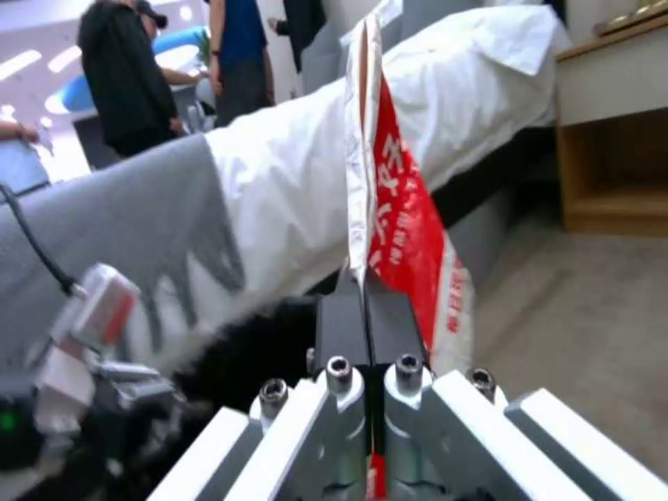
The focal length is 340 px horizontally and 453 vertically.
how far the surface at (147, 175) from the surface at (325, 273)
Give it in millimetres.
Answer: 347 mm.
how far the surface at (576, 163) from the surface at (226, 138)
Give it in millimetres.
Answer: 1115 mm.
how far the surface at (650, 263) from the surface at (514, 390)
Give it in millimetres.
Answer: 511 mm.
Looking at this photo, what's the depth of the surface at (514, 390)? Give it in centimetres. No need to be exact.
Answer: 70 cm.
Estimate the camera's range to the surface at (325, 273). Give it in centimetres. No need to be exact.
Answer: 71 cm.
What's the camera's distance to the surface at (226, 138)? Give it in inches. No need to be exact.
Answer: 24 in.
